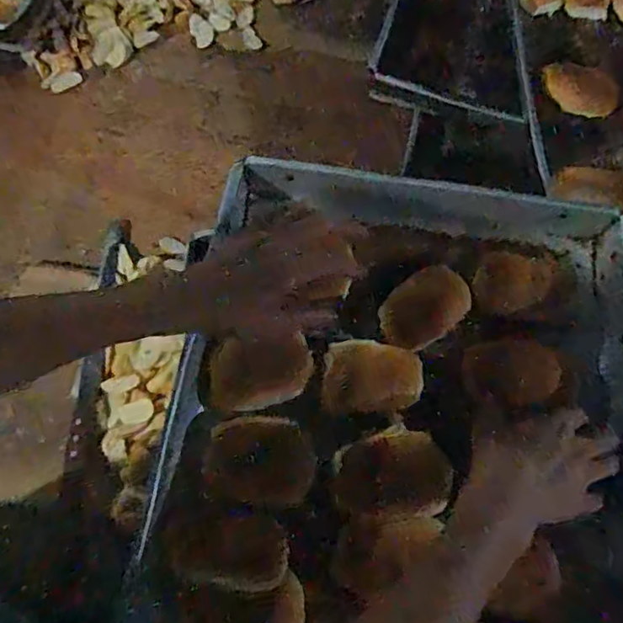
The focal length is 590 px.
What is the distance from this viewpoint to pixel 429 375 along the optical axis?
1.777ft

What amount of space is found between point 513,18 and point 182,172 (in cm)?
54.4

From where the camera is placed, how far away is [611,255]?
0.574m

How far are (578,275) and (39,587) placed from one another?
0.696 metres

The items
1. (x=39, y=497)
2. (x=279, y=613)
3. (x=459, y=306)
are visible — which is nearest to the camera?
(x=279, y=613)

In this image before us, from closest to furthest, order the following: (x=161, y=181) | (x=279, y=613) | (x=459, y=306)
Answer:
(x=279, y=613)
(x=459, y=306)
(x=161, y=181)

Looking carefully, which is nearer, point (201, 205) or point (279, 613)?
point (279, 613)

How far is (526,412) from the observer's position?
0.517 m

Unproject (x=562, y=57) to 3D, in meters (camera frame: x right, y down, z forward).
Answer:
(0.354, -0.357, 0.804)

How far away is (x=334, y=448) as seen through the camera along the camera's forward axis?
53.6cm

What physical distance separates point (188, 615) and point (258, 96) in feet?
2.436

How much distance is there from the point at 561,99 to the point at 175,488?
0.682m

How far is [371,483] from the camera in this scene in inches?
20.79

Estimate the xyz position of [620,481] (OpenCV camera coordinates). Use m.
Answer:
(0.247, 0.135, 0.470)

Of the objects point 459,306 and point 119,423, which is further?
point 119,423

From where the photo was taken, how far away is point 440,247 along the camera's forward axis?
596 mm

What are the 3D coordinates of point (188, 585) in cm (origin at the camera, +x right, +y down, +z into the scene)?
(-10.4, 23.2, 51.0)

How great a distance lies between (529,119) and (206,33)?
539 millimetres

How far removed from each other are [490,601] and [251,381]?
0.274m

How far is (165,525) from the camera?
0.519 meters

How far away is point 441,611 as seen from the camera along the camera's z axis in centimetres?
49.4

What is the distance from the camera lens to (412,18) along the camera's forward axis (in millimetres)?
897

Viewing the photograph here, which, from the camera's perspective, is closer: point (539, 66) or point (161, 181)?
point (539, 66)
